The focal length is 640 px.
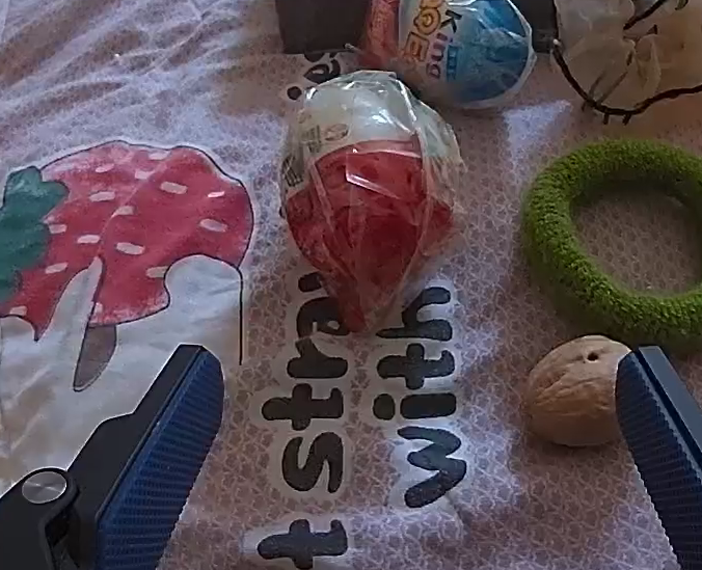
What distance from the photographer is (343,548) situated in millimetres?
151

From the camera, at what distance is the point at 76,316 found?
19.6cm

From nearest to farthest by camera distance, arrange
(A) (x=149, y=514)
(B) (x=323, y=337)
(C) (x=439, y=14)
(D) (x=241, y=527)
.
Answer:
(A) (x=149, y=514), (D) (x=241, y=527), (B) (x=323, y=337), (C) (x=439, y=14)

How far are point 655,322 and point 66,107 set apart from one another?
252 millimetres

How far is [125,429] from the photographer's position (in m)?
0.094

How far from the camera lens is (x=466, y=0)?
20.9cm

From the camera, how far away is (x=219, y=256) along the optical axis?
0.678ft

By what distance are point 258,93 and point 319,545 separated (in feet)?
0.612

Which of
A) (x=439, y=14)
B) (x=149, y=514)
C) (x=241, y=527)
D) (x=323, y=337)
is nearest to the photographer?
(x=149, y=514)

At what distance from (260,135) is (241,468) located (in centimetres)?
13.1

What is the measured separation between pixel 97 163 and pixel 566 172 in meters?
0.174

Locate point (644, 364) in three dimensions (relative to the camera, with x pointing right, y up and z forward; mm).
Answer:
(52, -16, 107)

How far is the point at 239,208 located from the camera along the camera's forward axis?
0.714ft

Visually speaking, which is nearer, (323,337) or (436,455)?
(436,455)

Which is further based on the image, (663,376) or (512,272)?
(512,272)

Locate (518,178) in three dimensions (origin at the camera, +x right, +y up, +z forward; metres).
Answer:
(0.058, 0.036, 0.213)

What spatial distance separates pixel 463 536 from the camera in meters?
0.149

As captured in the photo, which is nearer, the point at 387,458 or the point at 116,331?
the point at 387,458

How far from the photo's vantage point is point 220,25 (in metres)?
0.299

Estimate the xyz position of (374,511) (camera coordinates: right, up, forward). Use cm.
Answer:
(0.5, -5.8, 15.6)

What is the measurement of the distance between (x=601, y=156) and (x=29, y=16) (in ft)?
1.053

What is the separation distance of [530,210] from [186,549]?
13.9 centimetres

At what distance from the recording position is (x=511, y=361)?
7.08 inches
